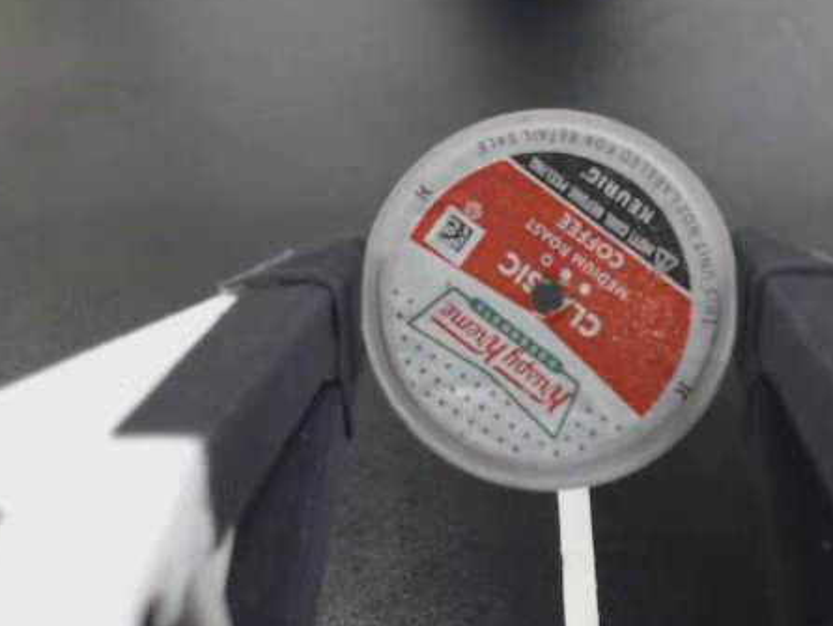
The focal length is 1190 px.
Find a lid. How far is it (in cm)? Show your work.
Pixel: (551, 284)
Opposite edges: (550, 111), (550, 488)
Size in the image = 488 - 111 = 377 px
Actual size ≈ 3.8 cm
Depth = focal length * actual size / size in the image = 1190 * 3.8 / 377 = 12.0 cm
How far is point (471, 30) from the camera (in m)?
0.512
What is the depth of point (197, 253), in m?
0.433
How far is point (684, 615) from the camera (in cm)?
32.2
